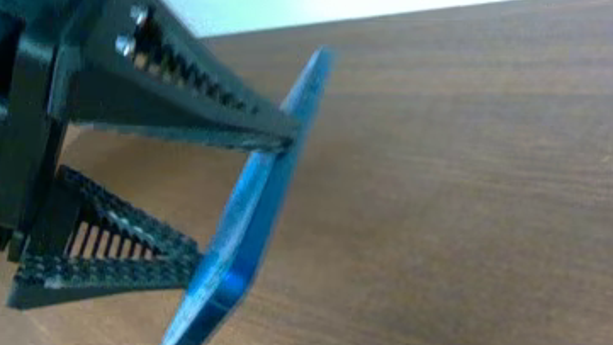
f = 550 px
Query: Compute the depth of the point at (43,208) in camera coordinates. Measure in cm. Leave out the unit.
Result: 20.8
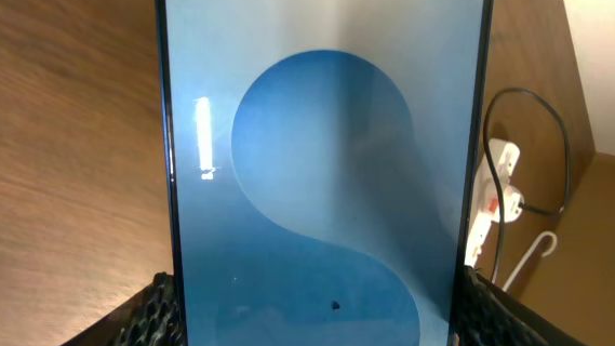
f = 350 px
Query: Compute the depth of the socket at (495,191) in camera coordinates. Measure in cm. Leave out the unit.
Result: 44.6
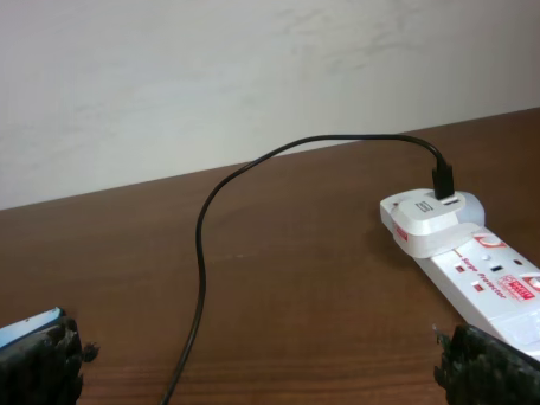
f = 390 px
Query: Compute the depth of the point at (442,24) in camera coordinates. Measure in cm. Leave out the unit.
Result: 51.3
